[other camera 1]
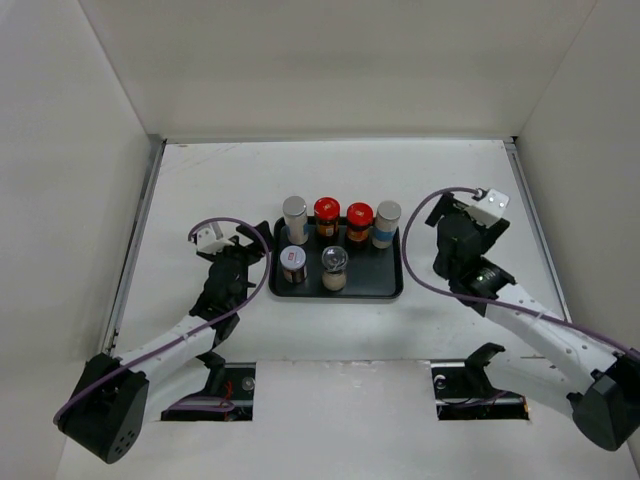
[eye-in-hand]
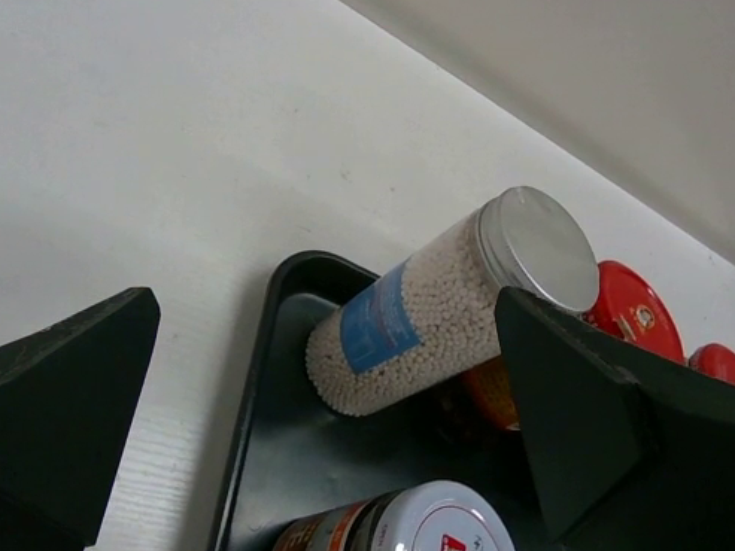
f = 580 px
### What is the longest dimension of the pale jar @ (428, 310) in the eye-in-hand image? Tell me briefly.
In real life, the pale jar @ (428, 310) in the eye-in-hand image is about 155 mm long.

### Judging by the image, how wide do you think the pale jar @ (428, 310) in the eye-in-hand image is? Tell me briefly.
Edge to edge, the pale jar @ (428, 310) in the eye-in-hand image spans 56 mm.

